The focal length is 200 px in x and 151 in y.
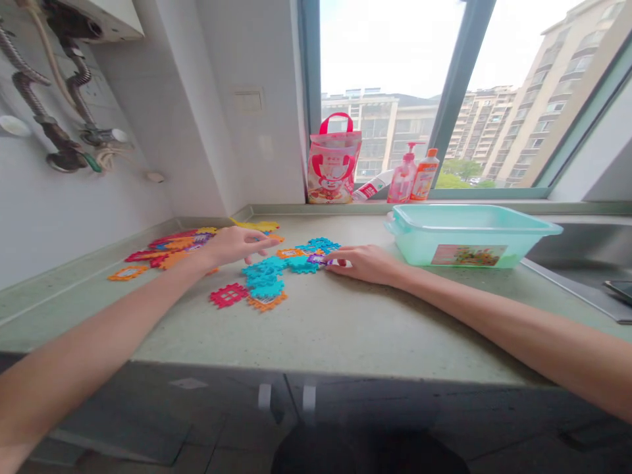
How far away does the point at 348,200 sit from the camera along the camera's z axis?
2.403ft

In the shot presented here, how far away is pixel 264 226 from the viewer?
2.016ft

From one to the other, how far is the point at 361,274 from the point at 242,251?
21.5 centimetres

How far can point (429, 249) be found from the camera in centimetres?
38.6

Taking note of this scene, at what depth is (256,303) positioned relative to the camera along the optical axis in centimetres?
32.3

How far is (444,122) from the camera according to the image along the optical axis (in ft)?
2.133

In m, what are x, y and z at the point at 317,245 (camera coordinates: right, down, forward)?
(0.002, 0.028, 0.498)

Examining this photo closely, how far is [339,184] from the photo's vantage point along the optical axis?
0.658 meters

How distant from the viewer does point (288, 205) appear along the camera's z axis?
2.479 ft

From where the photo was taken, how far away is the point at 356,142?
0.630 meters

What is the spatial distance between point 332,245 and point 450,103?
2.281 feet

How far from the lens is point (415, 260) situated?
410 mm

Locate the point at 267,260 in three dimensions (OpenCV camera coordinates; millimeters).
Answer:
(-102, 66, 426)

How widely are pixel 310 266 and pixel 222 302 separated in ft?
0.567

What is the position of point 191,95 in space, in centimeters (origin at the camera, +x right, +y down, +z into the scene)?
(-27.5, -41.4, 43.7)

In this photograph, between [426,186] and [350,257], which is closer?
[350,257]

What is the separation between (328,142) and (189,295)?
25.92 inches

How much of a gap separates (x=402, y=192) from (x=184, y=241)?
0.698m

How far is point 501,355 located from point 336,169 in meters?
0.591
